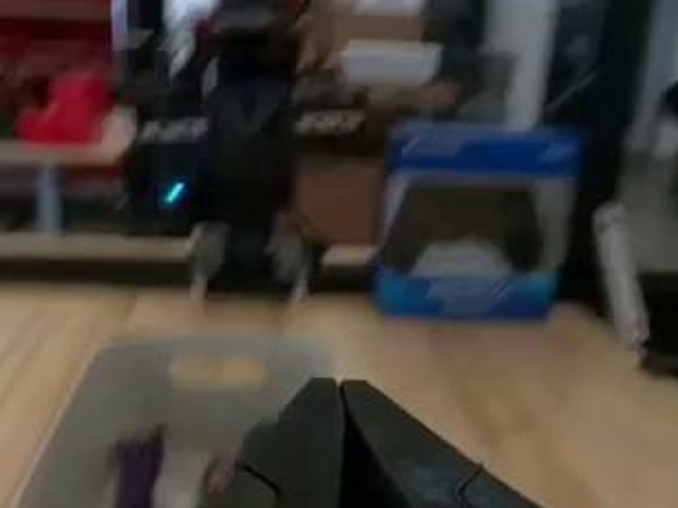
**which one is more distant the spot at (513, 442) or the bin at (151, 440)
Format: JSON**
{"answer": "spot at (513, 442)"}

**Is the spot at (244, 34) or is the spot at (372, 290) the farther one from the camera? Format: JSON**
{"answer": "spot at (372, 290)"}

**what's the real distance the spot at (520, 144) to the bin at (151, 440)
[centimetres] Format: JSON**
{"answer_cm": 45.7}

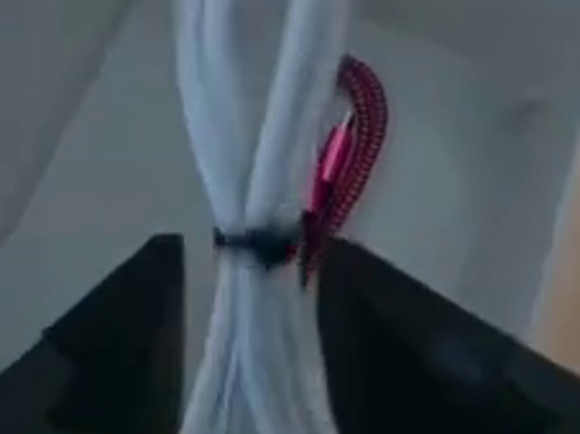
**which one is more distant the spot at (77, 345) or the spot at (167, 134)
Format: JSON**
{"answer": "spot at (167, 134)"}

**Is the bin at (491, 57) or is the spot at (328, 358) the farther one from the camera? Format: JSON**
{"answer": "bin at (491, 57)"}

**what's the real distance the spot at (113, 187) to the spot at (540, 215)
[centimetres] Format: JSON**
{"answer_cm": 11.6}

